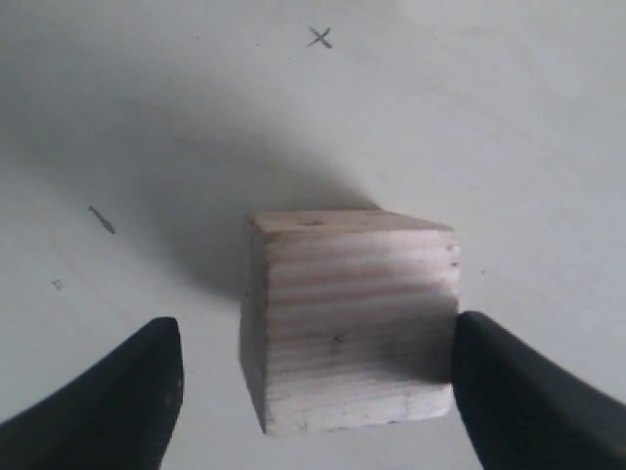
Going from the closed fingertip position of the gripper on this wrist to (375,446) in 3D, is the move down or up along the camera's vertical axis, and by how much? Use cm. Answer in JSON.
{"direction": "down", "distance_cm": 5.1}

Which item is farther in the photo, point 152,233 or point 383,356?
point 152,233

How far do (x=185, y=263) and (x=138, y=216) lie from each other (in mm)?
26

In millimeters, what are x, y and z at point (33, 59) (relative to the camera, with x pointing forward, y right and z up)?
(188, -108, 61)

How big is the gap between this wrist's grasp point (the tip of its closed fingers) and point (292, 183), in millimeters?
73

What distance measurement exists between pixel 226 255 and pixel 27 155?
3.51 inches

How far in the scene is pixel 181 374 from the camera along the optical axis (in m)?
0.12

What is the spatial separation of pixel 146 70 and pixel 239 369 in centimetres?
11.8

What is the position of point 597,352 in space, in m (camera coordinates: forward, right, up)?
(0.164, 0.096, -0.046)

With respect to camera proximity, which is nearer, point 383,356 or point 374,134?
point 383,356

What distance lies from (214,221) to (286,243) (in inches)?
3.39

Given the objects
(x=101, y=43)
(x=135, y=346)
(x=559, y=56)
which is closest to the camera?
(x=135, y=346)

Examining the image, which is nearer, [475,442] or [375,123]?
[475,442]

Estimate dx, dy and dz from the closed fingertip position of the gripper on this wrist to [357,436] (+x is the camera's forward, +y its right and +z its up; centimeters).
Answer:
(5.9, 1.5, -4.8)

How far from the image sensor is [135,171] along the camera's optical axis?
18.6 centimetres

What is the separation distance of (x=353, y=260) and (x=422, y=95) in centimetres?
8.5

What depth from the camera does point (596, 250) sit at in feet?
0.53

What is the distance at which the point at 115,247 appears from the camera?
0.621ft

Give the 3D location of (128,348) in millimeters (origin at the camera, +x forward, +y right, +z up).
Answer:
(98, -37, -27)

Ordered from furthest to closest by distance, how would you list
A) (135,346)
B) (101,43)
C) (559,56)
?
(101,43) → (559,56) → (135,346)

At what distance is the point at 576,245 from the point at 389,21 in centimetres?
9.9

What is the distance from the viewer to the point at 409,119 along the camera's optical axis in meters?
0.17

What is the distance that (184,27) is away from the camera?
17.8 cm

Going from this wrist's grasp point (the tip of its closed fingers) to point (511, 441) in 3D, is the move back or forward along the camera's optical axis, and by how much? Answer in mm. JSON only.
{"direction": "back", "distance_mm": 31}

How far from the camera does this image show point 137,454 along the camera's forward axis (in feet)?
0.30

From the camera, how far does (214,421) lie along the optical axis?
0.19 m

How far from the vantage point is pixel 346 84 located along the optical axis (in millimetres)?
171
